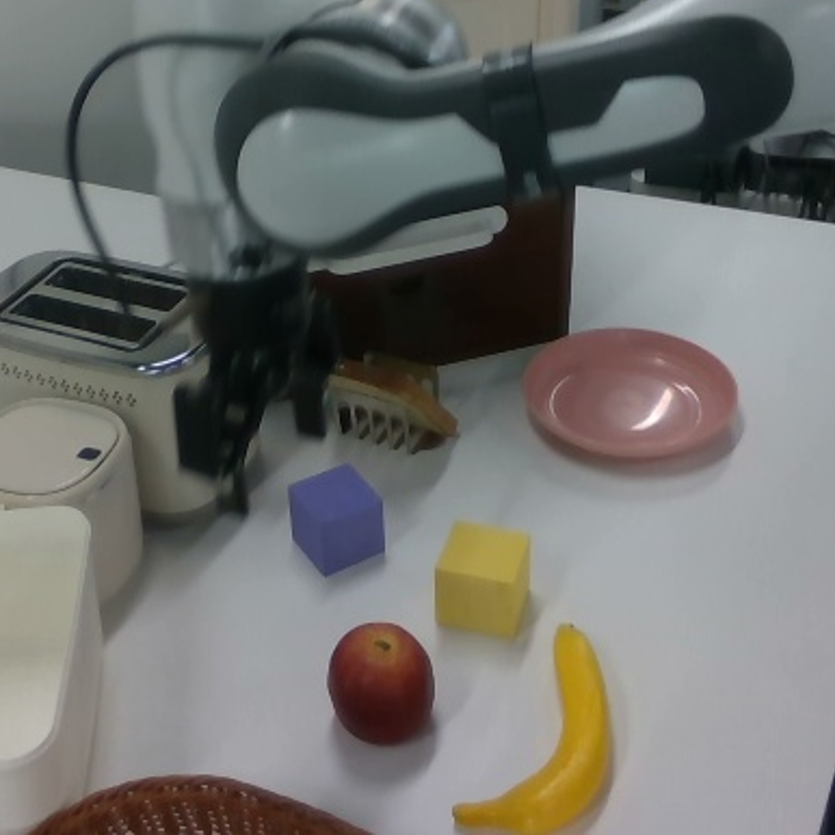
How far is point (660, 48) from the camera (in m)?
0.558
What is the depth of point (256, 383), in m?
0.809
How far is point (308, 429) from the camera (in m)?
0.901
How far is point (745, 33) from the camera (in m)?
0.554
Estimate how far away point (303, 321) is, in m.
0.794
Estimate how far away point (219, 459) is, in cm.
79.5
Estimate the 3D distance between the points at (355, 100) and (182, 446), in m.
0.286
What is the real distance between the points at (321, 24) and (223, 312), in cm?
18.9
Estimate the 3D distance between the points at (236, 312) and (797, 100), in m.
0.331
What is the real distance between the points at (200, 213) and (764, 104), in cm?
30.6
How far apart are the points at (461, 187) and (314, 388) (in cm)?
30.5
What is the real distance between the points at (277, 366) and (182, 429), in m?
0.077
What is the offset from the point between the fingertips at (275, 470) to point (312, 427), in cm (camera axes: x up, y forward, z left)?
2.7, 2.3, -2.5
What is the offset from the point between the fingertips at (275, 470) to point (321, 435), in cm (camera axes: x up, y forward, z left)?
2.1, 2.2, -3.1
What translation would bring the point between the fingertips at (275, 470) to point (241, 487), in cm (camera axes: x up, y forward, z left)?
-0.5, -5.0, 2.2
